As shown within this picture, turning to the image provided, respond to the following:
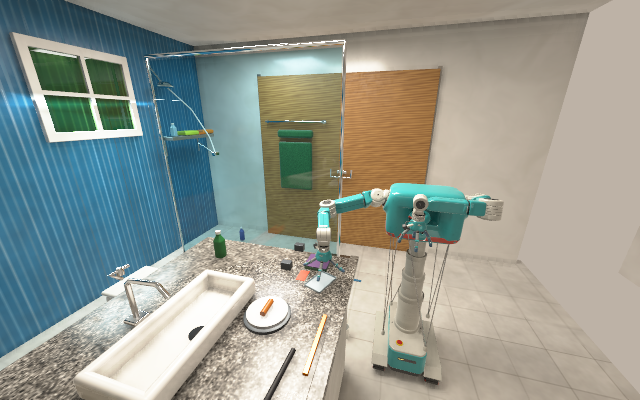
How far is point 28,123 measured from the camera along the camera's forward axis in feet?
6.02

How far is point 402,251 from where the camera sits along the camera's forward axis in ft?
10.66

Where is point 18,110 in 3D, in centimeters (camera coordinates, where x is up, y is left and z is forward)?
(64.5, 217.4, 178.1)

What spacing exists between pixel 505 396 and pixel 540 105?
2.56 metres

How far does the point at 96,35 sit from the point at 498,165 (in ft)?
13.53

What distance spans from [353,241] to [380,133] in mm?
1467

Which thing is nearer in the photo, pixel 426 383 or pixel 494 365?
pixel 426 383

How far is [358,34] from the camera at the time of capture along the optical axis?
8.825ft

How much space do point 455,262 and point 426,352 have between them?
1.71m

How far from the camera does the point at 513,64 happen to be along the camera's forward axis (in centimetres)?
241.3

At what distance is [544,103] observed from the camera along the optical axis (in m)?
2.44

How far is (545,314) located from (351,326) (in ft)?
5.78

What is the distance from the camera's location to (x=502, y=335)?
2002 mm

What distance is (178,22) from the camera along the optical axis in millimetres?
2425

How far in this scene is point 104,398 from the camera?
2.284 ft

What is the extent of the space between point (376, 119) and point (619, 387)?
2.81m

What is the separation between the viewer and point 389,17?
2289 mm

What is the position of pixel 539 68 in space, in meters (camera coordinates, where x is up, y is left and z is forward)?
(1.261, -2.105, 2.370)

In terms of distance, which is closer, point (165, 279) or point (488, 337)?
point (165, 279)

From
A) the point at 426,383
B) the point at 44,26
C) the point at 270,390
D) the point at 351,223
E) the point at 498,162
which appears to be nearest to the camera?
the point at 270,390

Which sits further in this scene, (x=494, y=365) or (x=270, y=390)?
(x=494, y=365)

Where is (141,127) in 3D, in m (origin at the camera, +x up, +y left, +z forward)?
(0.782, 1.925, 2.665)

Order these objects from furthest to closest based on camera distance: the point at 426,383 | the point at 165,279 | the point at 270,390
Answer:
the point at 426,383
the point at 165,279
the point at 270,390
